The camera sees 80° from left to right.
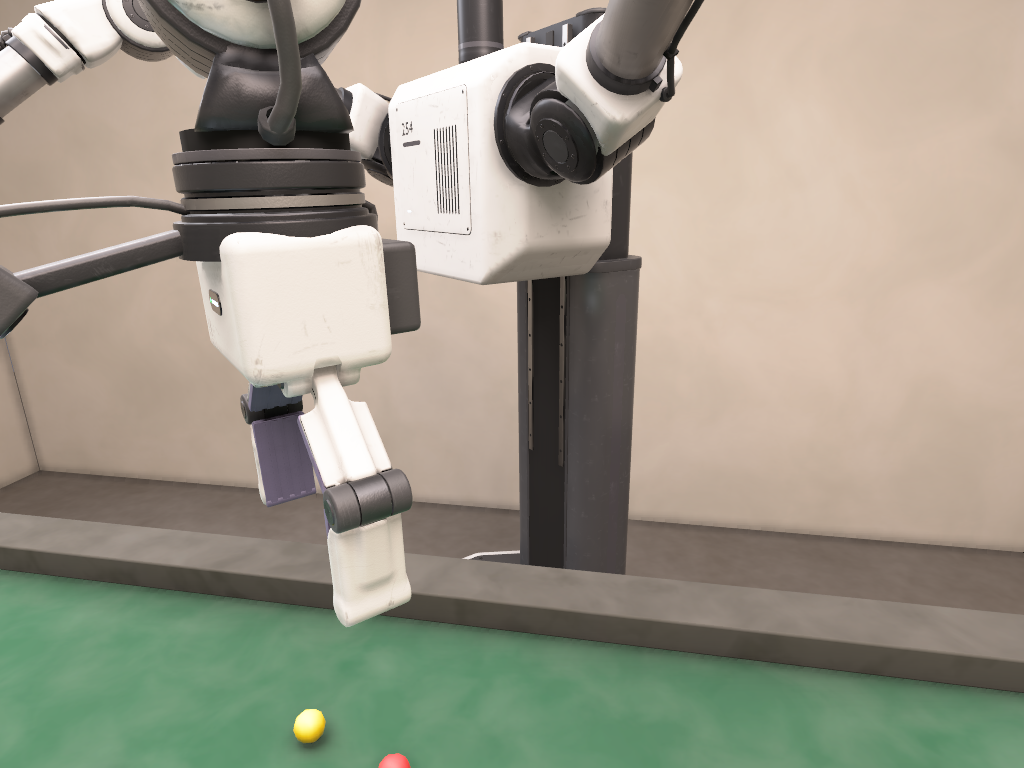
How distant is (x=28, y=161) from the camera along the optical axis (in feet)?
6.699

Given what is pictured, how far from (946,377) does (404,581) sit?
76.11 inches

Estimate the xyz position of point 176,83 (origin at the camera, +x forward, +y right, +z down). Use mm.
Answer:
(1868, -1022, -915)

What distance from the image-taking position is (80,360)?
2240mm

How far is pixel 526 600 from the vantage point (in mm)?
442

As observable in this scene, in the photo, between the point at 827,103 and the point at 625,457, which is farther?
the point at 827,103

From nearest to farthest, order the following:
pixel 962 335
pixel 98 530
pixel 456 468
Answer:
1. pixel 98 530
2. pixel 962 335
3. pixel 456 468

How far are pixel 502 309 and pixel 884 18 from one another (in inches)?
47.55

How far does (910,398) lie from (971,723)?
1.619m

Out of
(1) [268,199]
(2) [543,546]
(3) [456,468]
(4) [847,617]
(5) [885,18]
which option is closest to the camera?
(1) [268,199]

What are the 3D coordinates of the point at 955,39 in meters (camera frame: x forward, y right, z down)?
(1.474, 1.066, -0.828)

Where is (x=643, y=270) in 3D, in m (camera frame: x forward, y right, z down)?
(1.769, 0.379, -0.327)

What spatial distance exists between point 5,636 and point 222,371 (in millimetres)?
1820

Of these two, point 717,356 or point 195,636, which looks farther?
point 717,356

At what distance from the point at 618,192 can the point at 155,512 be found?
1967 millimetres

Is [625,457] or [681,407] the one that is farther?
[681,407]

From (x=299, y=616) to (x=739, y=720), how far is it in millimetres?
315

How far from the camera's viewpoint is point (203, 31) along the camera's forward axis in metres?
0.178

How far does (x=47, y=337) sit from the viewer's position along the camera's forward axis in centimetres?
223.8

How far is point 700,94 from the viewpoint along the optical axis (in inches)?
63.39

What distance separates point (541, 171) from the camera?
680mm

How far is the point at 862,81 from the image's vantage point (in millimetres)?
1534

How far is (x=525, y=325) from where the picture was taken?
3.411ft
